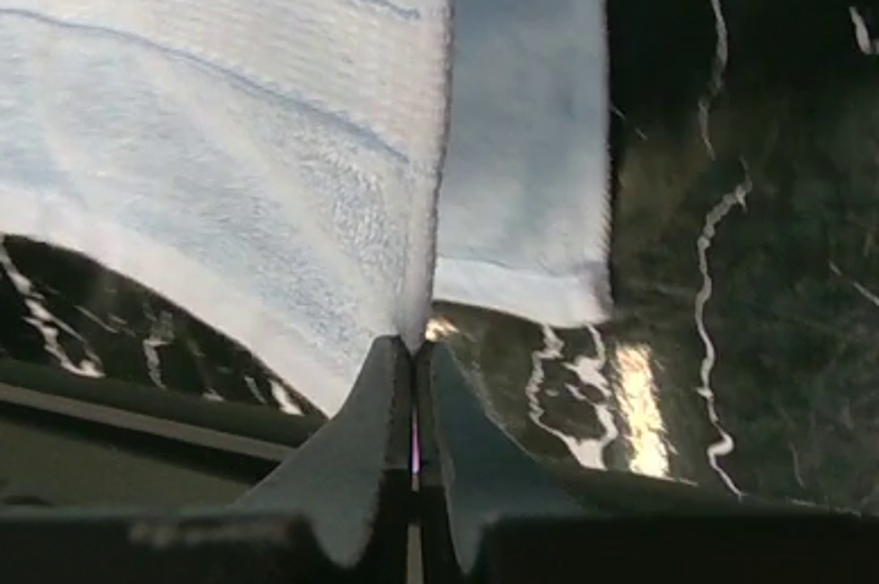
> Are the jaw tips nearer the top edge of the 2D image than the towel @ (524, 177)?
No.
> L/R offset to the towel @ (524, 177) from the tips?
For the towel @ (524, 177): 1.0 in right.
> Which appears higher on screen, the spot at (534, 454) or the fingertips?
In the photo, the fingertips appear higher than the spot at (534, 454).
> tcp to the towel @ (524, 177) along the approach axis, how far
Looks like 2.3 in.
